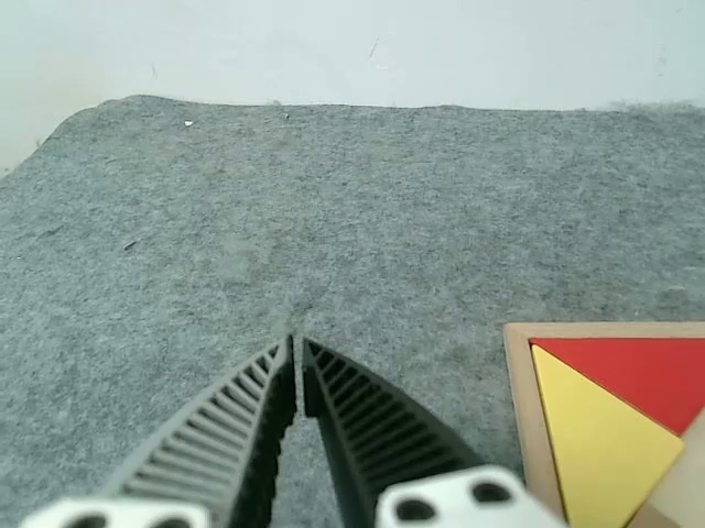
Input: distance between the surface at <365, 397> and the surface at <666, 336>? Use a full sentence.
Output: The surface at <365, 397> and the surface at <666, 336> are 19.3 centimetres apart.
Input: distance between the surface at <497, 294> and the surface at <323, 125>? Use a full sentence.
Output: The surface at <497, 294> and the surface at <323, 125> are 24.6 centimetres apart.
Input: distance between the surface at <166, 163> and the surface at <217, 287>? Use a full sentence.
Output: The surface at <166, 163> and the surface at <217, 287> are 17.6 centimetres apart.
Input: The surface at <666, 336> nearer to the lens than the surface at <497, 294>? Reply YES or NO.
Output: YES
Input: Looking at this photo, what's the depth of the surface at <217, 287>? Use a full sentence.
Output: Looking through the camera, the surface at <217, 287> is about 30.4 centimetres away.
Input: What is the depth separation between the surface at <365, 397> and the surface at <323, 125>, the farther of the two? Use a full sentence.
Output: From the viewpoint, the surface at <323, 125> is farther than the surface at <365, 397> by approximately 34.4 centimetres.
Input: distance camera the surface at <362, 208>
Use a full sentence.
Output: The surface at <362, 208> lies at roughly 34.7 centimetres from the camera.
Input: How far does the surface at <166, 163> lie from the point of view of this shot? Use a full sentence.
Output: By my estimate, the surface at <166, 163> is 42.7 centimetres from the camera.
